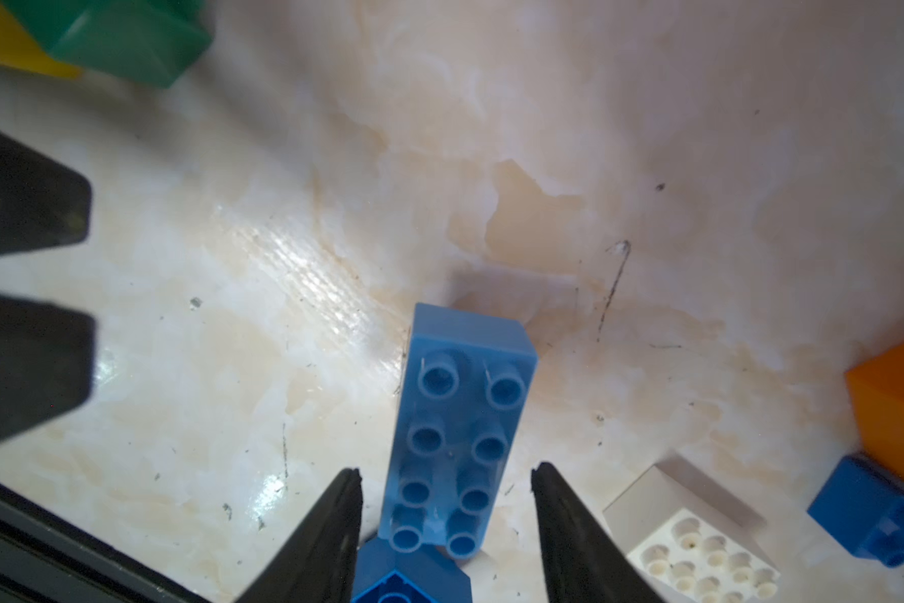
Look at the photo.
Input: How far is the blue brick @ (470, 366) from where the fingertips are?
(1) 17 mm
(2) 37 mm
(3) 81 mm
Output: (2) 37 mm
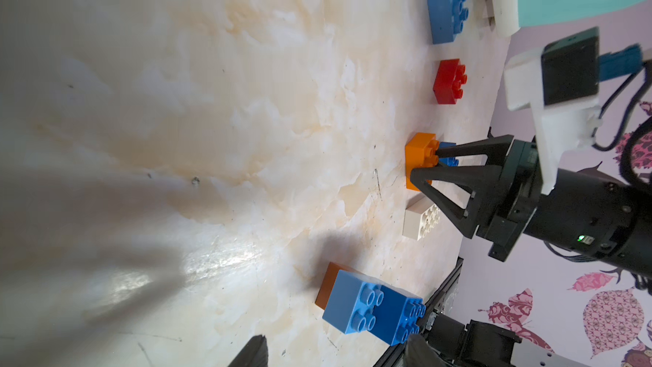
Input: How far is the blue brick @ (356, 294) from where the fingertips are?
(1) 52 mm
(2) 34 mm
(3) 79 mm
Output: (1) 52 mm
